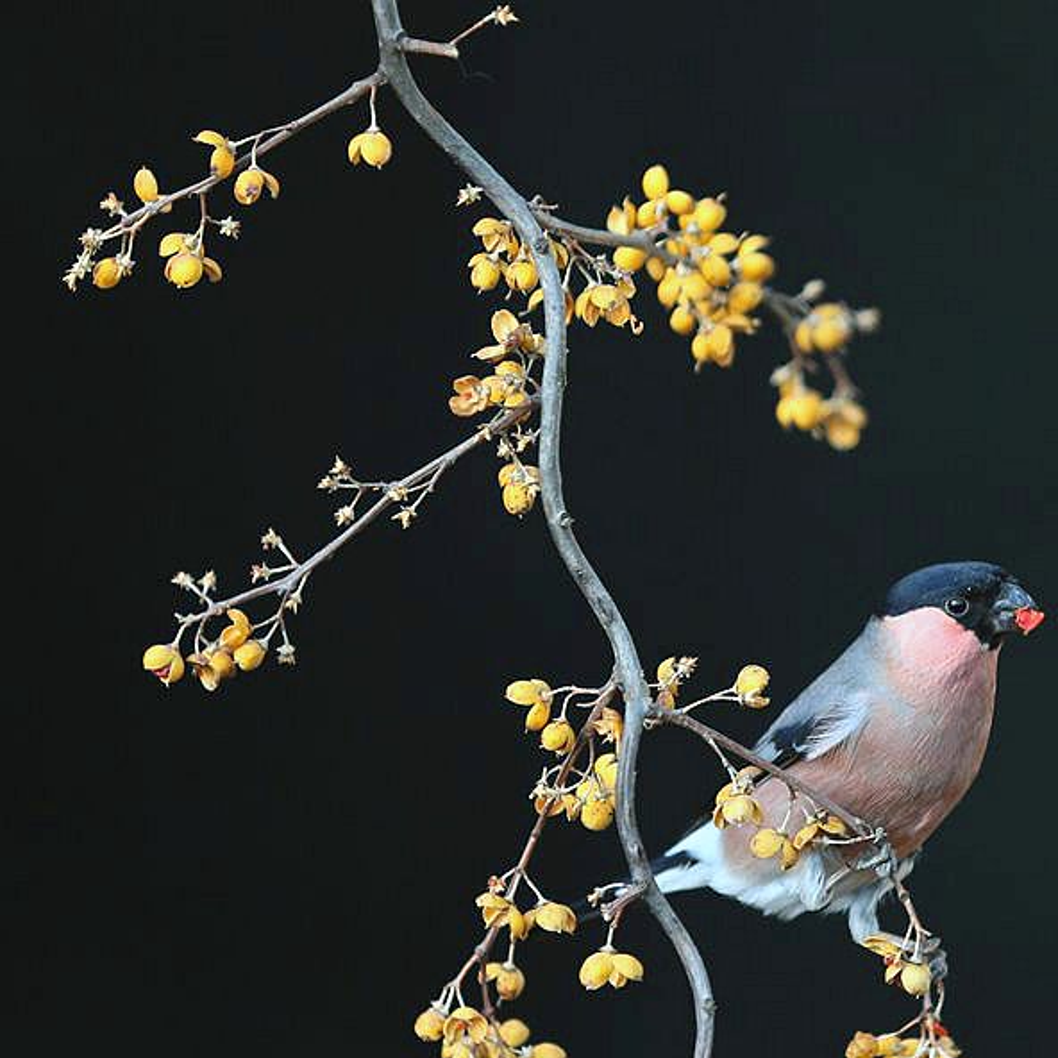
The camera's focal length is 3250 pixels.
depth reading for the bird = 30 inches
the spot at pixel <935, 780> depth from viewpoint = 30 inches
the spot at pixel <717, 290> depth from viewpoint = 24 inches
